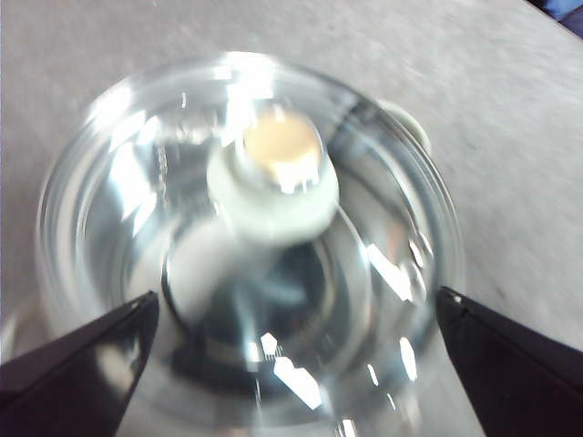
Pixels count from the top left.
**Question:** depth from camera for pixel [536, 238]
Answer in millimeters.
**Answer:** 461 millimeters or so.

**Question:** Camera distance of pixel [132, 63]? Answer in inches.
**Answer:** The camera is 18.4 inches from pixel [132, 63].

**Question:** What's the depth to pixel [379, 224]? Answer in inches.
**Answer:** Pixel [379, 224] sits about 11.5 inches away.

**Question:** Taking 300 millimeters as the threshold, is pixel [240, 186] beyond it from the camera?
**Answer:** nope

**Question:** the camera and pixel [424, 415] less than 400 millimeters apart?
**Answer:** yep

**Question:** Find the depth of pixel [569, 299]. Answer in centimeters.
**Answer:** I'd estimate 42.8 centimeters.

